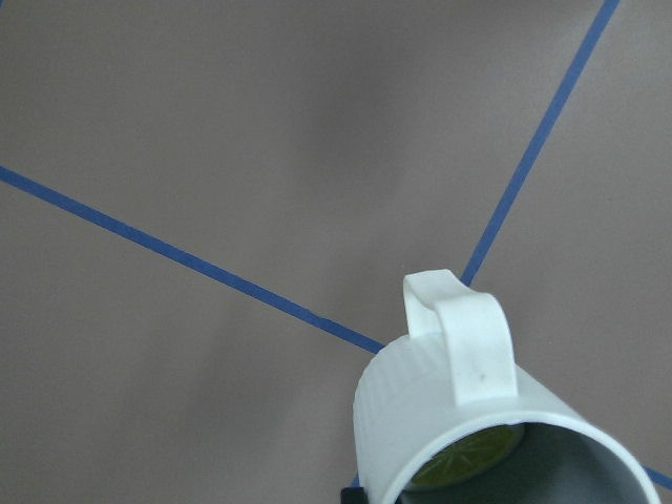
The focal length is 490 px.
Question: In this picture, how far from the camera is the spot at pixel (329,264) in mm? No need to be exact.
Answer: About 377 millimeters from the camera.

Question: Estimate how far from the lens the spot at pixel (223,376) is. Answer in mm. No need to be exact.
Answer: Roughly 387 millimeters.

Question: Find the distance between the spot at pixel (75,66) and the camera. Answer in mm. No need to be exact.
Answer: The spot at pixel (75,66) sits about 348 millimeters away.

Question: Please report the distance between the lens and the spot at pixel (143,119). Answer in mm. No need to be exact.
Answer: Depth: 356 millimeters.

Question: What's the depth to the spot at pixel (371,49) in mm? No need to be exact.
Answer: The spot at pixel (371,49) sits about 355 millimeters away.

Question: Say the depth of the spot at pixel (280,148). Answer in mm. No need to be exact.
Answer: I'd estimate 363 millimeters.

